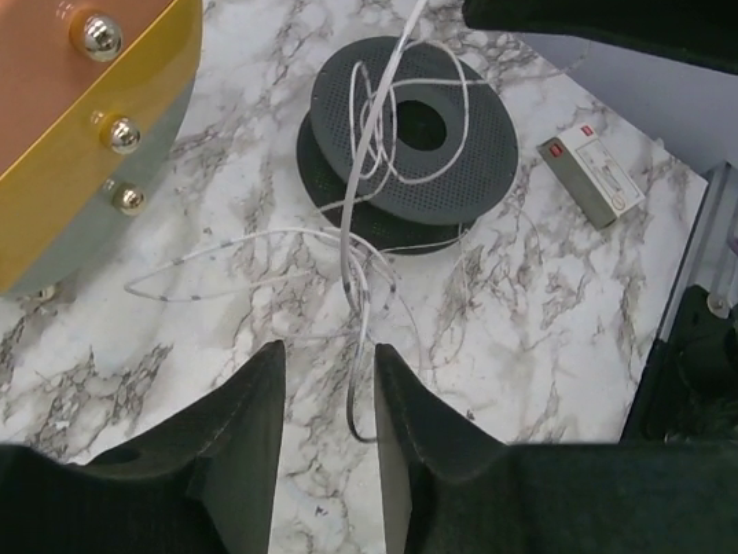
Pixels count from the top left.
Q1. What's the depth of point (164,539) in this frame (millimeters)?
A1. 57

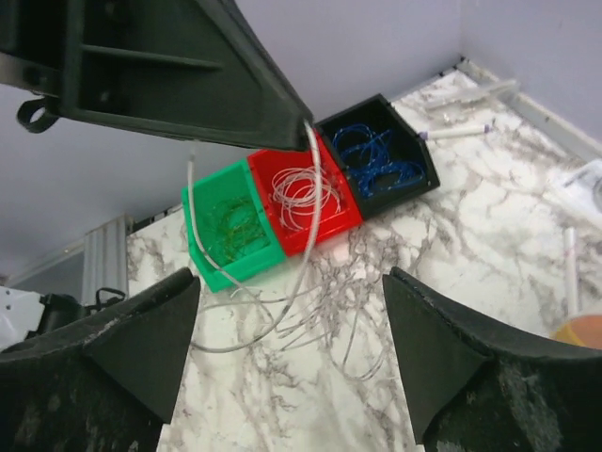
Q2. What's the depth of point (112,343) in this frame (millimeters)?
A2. 83

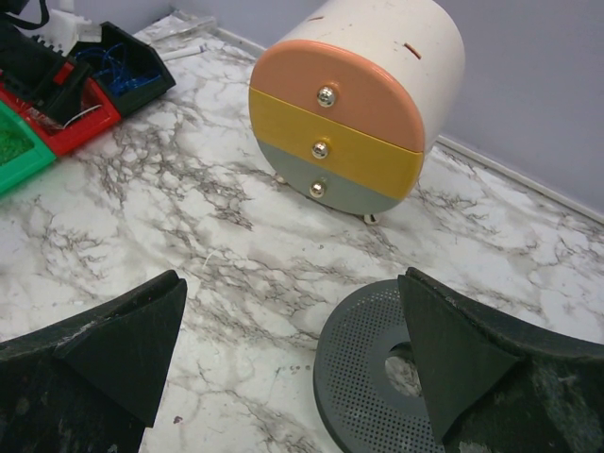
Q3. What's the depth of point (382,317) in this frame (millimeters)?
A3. 405

